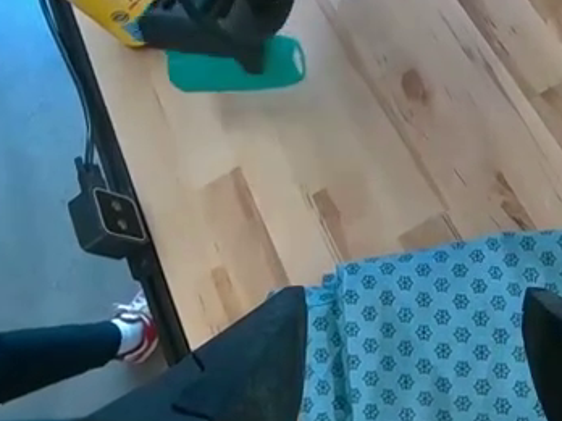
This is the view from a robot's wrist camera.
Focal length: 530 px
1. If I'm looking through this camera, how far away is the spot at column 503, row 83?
14.7 in or so.
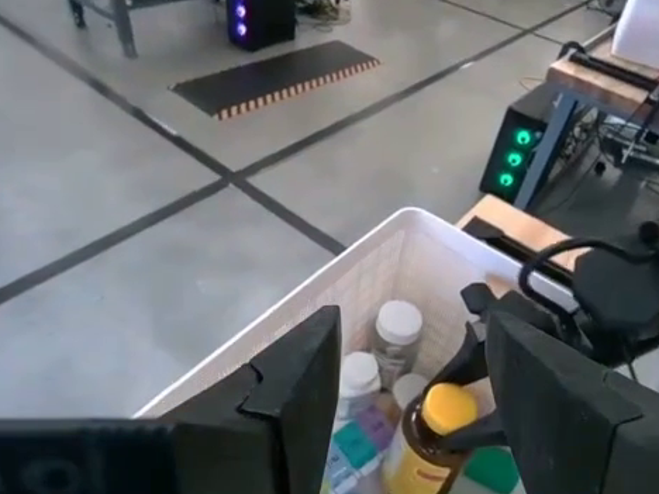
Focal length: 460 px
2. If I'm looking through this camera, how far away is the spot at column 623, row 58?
62.3 in or so.
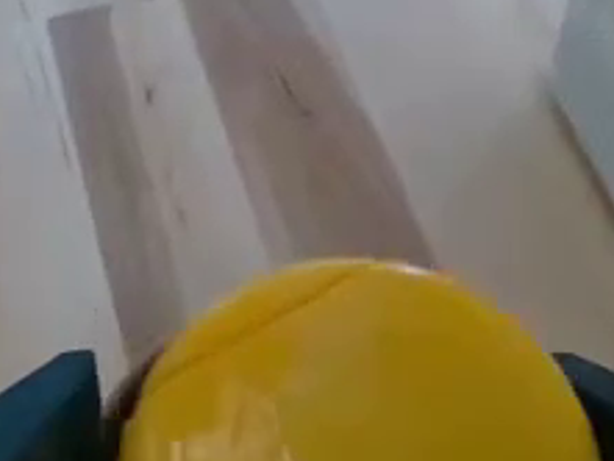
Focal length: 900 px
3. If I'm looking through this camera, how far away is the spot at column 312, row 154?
10.6 in or so.
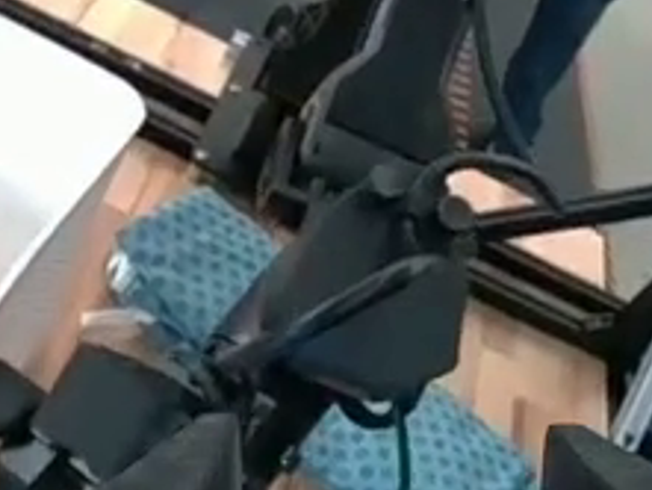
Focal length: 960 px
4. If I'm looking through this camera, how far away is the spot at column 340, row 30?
27.6 in or so.
